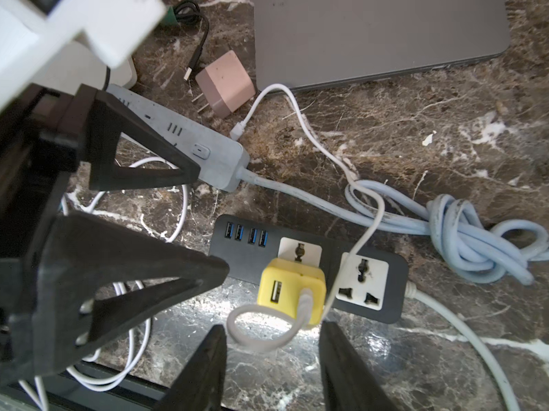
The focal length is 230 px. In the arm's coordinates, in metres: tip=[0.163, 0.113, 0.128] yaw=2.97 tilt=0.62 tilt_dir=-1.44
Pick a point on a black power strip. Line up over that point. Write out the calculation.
Black power strip: pixel (249, 259)
Spot straight below the gripper: (291, 301)
Offset right in the image ≈ -0.041 m
Offset up in the image ≈ 0.019 m
Image right, in the arm's axes = (cos(yaw), sin(yaw)) = (cos(2.97), sin(2.97)) = (-0.985, 0.171)
Image up, in the arm's axes = (-sin(yaw), cos(yaw)) = (-0.171, -0.985)
Move = offset right · image right + offset up · image up = -0.041 · (-0.985, 0.171) + 0.019 · (-0.171, -0.985) = (0.037, -0.026) m
Target = tip + move = (0.163, 0.113) + (0.037, -0.026) = (0.200, 0.087) m
Distance to move = √(0.037² + (-0.026)²) = 0.045 m
Lined up to begin with (within 0.02 m)? 0.045 ≥ 0.02, so no
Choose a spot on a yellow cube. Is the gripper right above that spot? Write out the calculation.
Yellow cube: pixel (289, 293)
Spot straight below the gripper: (291, 301)
Offset right in the image ≈ -0.001 m
Offset up in the image ≈ 0.005 m
Image right, in the arm's axes = (cos(yaw), sin(yaw)) = (cos(2.97), sin(2.97)) = (-0.985, 0.171)
Image up, in the arm's axes = (-sin(yaw), cos(yaw)) = (-0.171, -0.985)
Move = offset right · image right + offset up · image up = -0.001 · (-0.985, 0.171) + 0.005 · (-0.171, -0.985) = (0.000, -0.005) m
Target = tip + move = (0.163, 0.113) + (0.000, -0.005) = (0.163, 0.108) m
Distance to move = √(0.000² + (-0.005)²) = 0.005 m
Lined up (within 0.02 m)? 0.005 < 0.02, so yes
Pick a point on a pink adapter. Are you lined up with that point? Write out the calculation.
Pink adapter: pixel (225, 85)
Spot straight below the gripper: (291, 301)
Offset right in the image ≈ -0.069 m
Offset up in the image ≈ 0.169 m
Image right, in the arm's axes = (cos(yaw), sin(yaw)) = (cos(2.97), sin(2.97)) = (-0.985, 0.171)
Image up, in the arm's axes = (-sin(yaw), cos(yaw)) = (-0.171, -0.985)
Move = offset right · image right + offset up · image up = -0.069 · (-0.985, 0.171) + 0.169 · (-0.171, -0.985) = (0.039, -0.178) m
Target = tip + move = (0.163, 0.113) + (0.039, -0.178) = (0.202, -0.065) m
Distance to move = √(0.039² + (-0.178)²) = 0.182 m
Lined up (within 0.02 m)? 0.182 ≥ 0.02, so no
